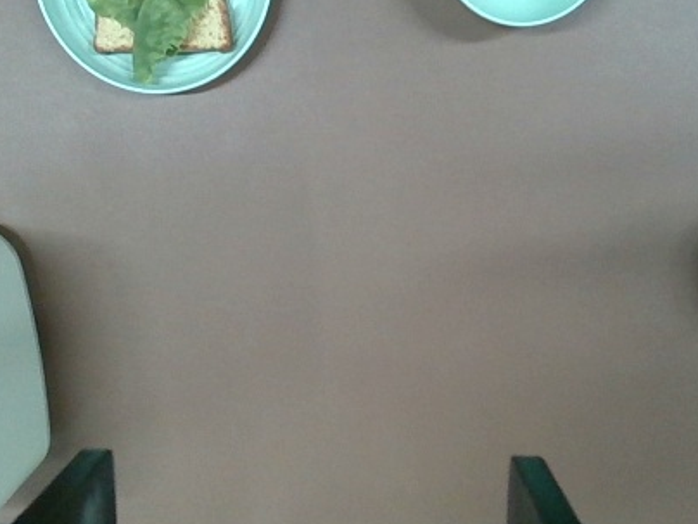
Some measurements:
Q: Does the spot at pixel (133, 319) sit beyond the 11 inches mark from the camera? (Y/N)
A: Y
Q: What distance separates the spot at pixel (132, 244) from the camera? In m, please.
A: 0.621 metres
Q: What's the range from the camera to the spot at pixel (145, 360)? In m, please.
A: 0.648 metres
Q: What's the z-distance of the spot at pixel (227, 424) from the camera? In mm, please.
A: 661 millimetres
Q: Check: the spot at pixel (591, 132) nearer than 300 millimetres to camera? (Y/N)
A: N
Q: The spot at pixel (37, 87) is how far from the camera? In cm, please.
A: 58.9 centimetres
